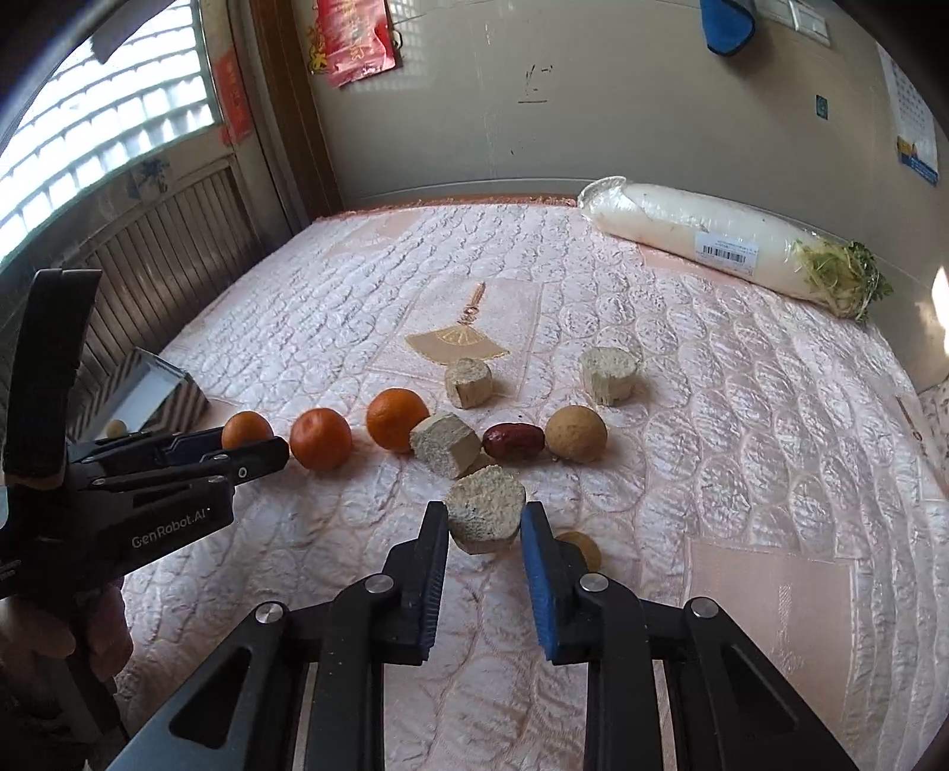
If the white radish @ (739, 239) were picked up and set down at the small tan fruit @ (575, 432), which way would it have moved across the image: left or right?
left
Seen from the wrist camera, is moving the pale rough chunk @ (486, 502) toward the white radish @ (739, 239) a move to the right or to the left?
right
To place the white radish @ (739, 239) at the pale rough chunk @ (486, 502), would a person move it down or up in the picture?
down
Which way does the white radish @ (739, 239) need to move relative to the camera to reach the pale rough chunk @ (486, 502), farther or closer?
closer
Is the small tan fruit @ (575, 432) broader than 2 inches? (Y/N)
N
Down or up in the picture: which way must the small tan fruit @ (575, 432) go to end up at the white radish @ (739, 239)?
up
